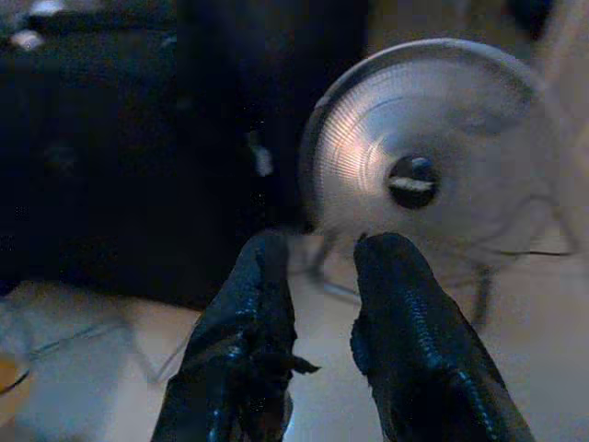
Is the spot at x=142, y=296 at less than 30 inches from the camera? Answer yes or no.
No.
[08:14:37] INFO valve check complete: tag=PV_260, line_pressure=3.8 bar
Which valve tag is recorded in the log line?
The recorded valve tag is PV_260.
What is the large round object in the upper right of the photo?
An electric fan
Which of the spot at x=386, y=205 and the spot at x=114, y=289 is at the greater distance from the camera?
The spot at x=114, y=289.
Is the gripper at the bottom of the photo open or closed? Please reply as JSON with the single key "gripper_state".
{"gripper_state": "open"}
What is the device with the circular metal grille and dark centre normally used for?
It is normally used to move air and keep people cool.
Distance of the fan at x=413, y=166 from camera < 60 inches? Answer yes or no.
Yes.
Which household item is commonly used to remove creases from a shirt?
A clothes iron
